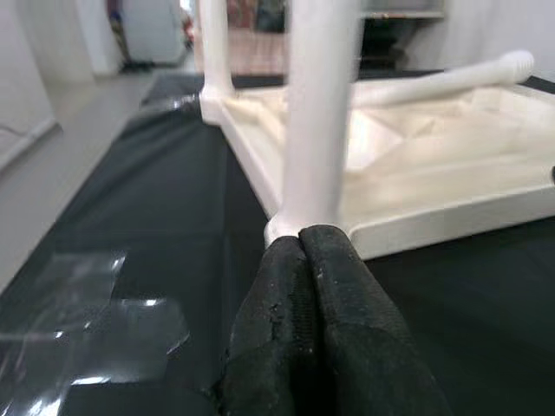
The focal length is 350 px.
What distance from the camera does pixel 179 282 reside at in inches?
9.40

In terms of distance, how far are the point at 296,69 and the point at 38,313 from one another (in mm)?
211

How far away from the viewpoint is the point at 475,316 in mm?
221

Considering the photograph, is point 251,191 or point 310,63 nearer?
point 310,63

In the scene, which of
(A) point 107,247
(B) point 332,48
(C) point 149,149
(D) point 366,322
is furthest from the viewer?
(C) point 149,149

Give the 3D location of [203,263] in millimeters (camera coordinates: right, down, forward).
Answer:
(-56, 41, 253)

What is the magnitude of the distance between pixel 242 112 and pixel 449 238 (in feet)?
1.012

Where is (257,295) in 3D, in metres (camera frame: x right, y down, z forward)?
(-0.005, 0.018, 0.070)

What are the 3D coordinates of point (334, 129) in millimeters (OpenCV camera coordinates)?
(29, -43, 195)

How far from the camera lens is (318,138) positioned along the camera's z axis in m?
0.197

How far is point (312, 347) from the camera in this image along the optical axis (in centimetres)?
6.0

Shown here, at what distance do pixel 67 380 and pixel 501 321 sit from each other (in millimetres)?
253

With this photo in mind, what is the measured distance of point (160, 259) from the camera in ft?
0.845

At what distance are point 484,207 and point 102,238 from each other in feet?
0.972

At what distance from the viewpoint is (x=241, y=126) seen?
1.493ft

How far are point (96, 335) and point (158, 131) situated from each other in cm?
31.5

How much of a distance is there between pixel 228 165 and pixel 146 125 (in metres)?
0.170

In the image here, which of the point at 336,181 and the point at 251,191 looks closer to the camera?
the point at 336,181

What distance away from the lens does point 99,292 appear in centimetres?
23.1

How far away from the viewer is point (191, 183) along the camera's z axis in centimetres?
35.1

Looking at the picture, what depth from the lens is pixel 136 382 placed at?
7.18 inches

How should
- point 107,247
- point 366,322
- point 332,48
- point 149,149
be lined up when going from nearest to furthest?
point 366,322, point 332,48, point 107,247, point 149,149

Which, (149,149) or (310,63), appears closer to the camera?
(310,63)
